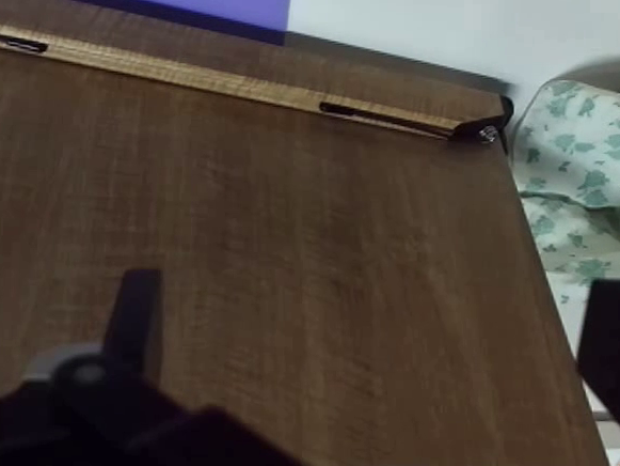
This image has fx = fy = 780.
Where along the depth axis is the surface at [167, 29], counting from the camera?
[A] 168 cm
[B] 44 cm
[C] 86 cm
B
Let me know the depth of the cloth located at [609, 145].
[A] 51 cm
[B] 32 cm
[C] 12 cm
[D] 20 cm
A
Check: the surface at [535, 125] nearer than 70 cm to camera?
[A] No
[B] Yes
B
Tell me the distance from the camera to the surface at [365, 170].
[A] 44 cm
[B] 69 cm
A
For this image, determine the depth of the surface at [312, 306].
[A] 36 cm
[B] 18 cm
A
I'd like the distance from the camera to the surface at [424, 129].
[A] 27 cm
[B] 47 cm
B
Estimate the distance from the camera to the surface at [452, 68].
[A] 17 cm
[B] 10 cm
[C] 29 cm
[D] 51 cm
D
